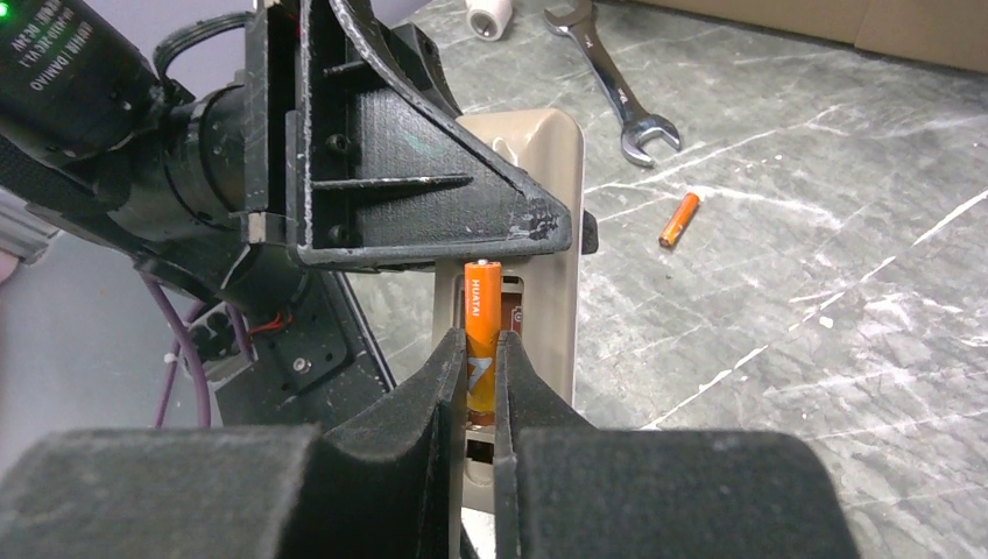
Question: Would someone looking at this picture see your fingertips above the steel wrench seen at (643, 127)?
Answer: No.

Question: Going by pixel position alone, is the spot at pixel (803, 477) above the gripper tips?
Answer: No.

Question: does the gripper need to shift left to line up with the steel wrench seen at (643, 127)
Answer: No.

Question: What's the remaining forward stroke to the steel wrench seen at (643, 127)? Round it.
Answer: 11 inches.

